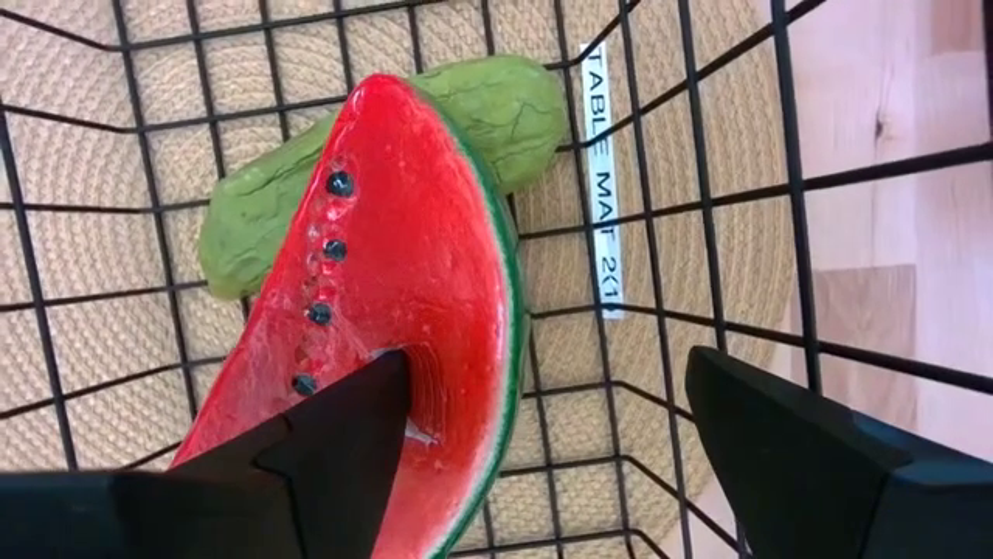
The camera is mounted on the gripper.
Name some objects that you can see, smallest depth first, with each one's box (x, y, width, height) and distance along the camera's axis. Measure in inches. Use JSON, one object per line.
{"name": "green plastic cucumber", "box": [199, 54, 369, 246], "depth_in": 5.4}
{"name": "round woven table mat", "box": [0, 0, 793, 543], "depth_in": 7.3}
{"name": "black wire basket", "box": [0, 0, 993, 557], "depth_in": 7.4}

